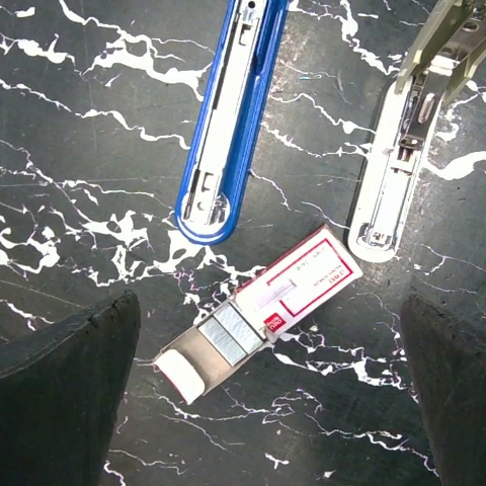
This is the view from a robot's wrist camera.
Q1. what sideways move puts the gripper in line with the box at pixel <266, 306>? (Unit: millimeters) Reply in plain English.
A1. 3 mm left, roughly.

Q2. How far past the fingertips, in the pointing direction, is the box at pixel <266, 306>? (Unit: millimeters) Reply in plain English.
A2. 52 mm ahead.

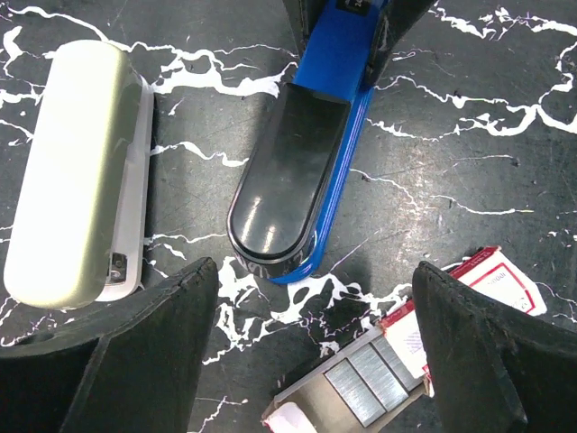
Q3. what sideways move puts the gripper in line with the stapler at pixel <76, 245>? (Unit: millimeters) Reply in plain English.
A3. 82 mm left, roughly.

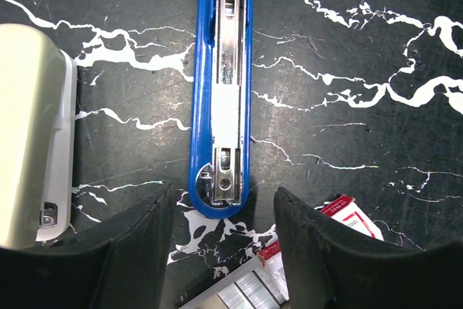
Q4. what sideways move puts the gripper in line with the stapler at pixel <18, 119>? (Unit: millimeters) Reply in plain English.
A4. 87 mm left, roughly.

